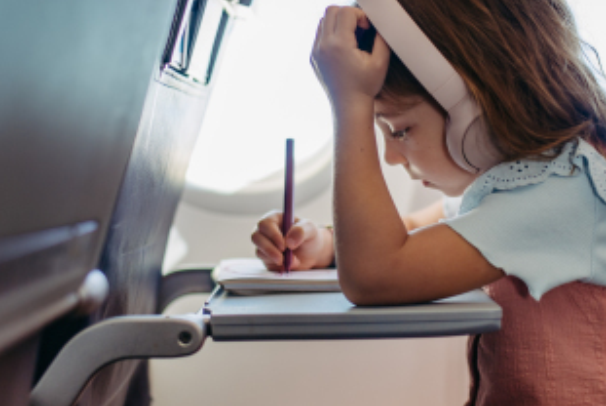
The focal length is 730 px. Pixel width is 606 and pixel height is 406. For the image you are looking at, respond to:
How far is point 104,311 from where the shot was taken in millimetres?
764

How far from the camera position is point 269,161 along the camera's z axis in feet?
5.74

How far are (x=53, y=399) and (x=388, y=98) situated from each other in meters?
0.52

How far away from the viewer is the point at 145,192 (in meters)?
0.89

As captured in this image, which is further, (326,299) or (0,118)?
(326,299)

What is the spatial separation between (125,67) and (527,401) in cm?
57

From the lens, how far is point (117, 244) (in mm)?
798

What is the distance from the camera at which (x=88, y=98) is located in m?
0.54

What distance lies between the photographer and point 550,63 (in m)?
0.88

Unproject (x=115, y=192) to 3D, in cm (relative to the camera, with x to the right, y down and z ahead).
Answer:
(-18, -1, 72)

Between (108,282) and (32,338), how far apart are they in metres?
0.21

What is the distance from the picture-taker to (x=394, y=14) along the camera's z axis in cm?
81

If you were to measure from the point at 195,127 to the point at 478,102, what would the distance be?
1.57ft

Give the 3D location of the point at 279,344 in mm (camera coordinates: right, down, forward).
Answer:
(-55, 340, 1764)

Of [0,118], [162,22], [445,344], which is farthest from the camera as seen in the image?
[445,344]

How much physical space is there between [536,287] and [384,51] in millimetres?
320

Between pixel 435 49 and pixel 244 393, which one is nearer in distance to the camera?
pixel 435 49

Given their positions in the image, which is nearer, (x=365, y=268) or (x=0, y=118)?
(x=0, y=118)

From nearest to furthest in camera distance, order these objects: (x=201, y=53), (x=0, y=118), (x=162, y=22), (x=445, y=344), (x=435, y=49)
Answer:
(x=0, y=118), (x=162, y=22), (x=435, y=49), (x=201, y=53), (x=445, y=344)

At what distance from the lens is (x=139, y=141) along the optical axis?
0.77m

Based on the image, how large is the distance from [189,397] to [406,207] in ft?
2.27

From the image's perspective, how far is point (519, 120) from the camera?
830 millimetres

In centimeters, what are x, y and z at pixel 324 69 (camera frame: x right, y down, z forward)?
(3, -16, 86)
